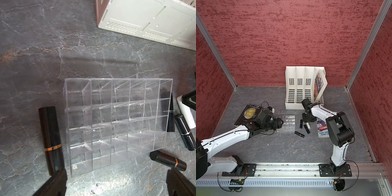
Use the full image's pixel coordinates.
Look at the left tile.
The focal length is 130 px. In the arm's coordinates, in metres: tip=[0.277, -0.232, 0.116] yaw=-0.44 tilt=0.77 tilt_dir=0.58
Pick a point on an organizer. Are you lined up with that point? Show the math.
Organizer: at (113, 123)
Spot straight below the gripper: (84, 150)
Error right in the image ≈ 0.046 m
Error up in the image ≈ 0.037 m
Image right, in the arm's axes = (cos(yaw), sin(yaw)) = (cos(-0.44), sin(-0.44)) = (0.905, -0.426)
Image up, in the arm's axes = (-sin(yaw), cos(yaw)) = (0.426, 0.905)
Move = error right * image right + error up * image up = 0.046 * (0.905, -0.426) + 0.037 * (0.426, 0.905) = (0.057, 0.014) m
New position = tip + move = (0.277, -0.232) + (0.057, 0.014) = (0.334, -0.218) m
Distance to move = sqrt(0.057^2 + 0.014^2) = 0.059 m
Lined up (within 0.02 m)? 0.059 >= 0.02, so no
